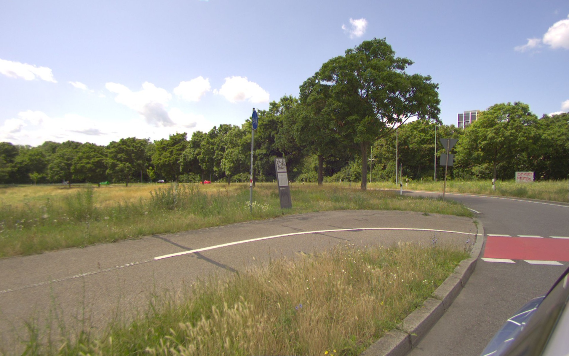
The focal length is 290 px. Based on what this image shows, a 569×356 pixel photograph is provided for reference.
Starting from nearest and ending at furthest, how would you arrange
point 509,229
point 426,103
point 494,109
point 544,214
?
point 509,229, point 544,214, point 426,103, point 494,109

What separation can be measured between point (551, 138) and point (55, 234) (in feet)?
184

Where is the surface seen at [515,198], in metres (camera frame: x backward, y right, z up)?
(-20.19, 16.09, -1.54)

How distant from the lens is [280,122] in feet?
125

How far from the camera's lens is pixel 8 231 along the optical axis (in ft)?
18.2

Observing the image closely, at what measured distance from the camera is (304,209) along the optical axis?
37.2 feet

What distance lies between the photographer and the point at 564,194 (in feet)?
56.1

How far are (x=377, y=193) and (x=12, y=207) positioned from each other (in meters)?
16.5

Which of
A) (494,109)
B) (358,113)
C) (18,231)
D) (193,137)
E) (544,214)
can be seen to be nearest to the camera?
(18,231)

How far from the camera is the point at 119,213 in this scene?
781 centimetres

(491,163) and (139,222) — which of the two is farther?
(491,163)

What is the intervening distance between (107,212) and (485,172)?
6794 centimetres

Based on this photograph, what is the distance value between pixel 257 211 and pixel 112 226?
13.1 ft

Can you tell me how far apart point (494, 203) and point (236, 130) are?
39.2m

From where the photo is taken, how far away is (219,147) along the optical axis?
60.2m

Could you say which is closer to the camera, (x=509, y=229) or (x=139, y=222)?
(x=139, y=222)

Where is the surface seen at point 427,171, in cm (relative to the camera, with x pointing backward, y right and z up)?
(-5578, 2785, 66)

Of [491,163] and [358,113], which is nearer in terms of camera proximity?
[358,113]

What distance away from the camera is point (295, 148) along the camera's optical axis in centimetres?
3358

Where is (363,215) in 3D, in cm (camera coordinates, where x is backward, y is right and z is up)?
(-1028, 290, -139)

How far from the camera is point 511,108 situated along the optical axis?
4537 centimetres

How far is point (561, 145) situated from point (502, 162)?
8.77 metres

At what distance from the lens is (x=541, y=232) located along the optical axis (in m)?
8.01
